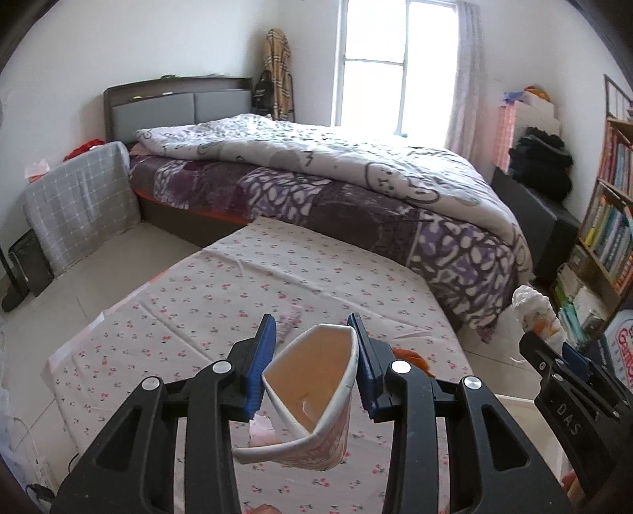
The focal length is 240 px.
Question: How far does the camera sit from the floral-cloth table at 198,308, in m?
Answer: approximately 0.382 metres

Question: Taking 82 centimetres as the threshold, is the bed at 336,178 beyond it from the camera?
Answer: no

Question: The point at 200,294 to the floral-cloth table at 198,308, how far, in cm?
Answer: approximately 3.6 centimetres

